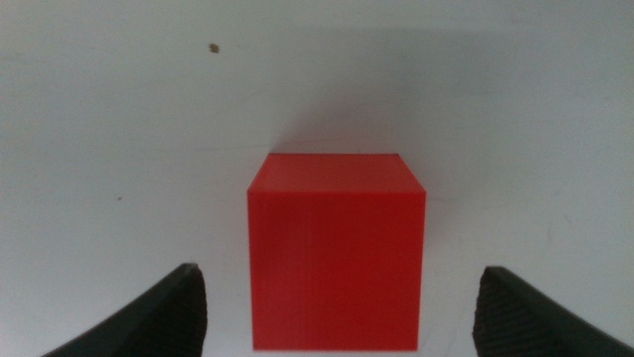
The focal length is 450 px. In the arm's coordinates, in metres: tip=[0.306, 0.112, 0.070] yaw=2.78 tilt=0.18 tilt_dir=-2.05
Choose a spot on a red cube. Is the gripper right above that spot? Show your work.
Red cube: pixel (338, 203)
Where the gripper would land: (336, 290)
Offset right in the picture ≈ 0.000 m
Offset up in the picture ≈ 0.026 m
Picture right, in the arm's axes = (cos(yaw), sin(yaw)) = (cos(2.78), sin(2.78)) = (-0.935, 0.354)
Picture up, in the arm's axes = (-sin(yaw), cos(yaw)) = (-0.354, -0.935)
Move = offset right × picture right + offset up × picture up = 0.000 × (-0.935, 0.354) + 0.026 × (-0.354, -0.935) = (-0.009, -0.024) m
New position = tip + move = (0.306, 0.112) + (-0.009, -0.024) = (0.297, 0.088) m
Length of the move = √((-0.009)² + (-0.024)²) = 0.026 m
Lined up (within 0.02 m)? 0.026 ≥ 0.02, so no
